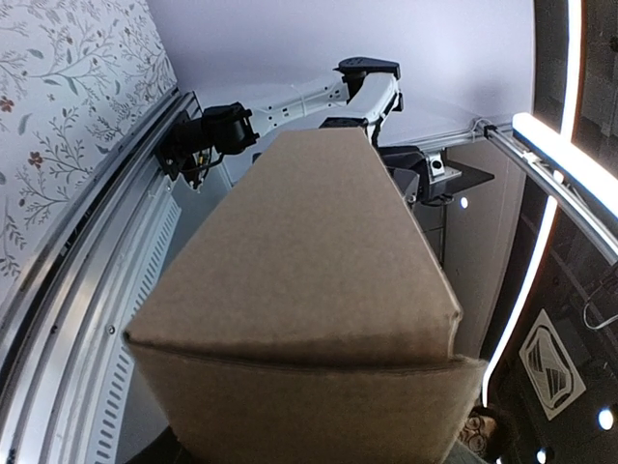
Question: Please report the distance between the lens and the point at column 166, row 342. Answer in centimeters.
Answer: It's 4.4 cm away.

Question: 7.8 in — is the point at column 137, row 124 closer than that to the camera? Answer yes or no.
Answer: no

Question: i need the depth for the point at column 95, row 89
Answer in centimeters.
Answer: Somewhere near 34.6 cm.

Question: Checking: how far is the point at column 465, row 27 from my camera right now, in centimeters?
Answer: Somewhere near 65.5 cm.

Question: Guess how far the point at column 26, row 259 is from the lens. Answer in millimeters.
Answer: Around 212 mm.

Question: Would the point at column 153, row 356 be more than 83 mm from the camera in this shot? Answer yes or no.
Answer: no

